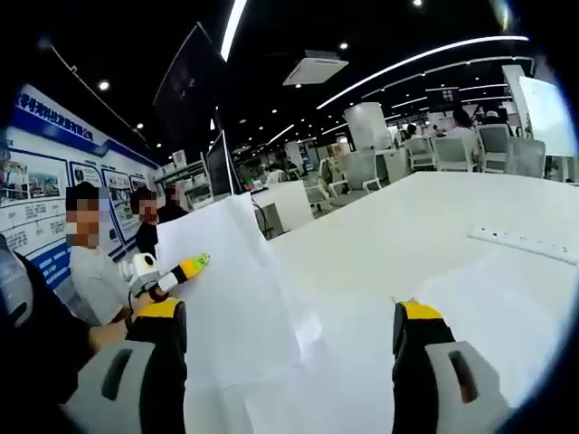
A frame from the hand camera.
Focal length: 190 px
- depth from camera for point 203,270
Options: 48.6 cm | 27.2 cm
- 27.2 cm
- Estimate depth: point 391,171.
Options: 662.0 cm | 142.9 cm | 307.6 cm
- 307.6 cm
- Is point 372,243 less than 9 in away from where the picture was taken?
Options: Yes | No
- No
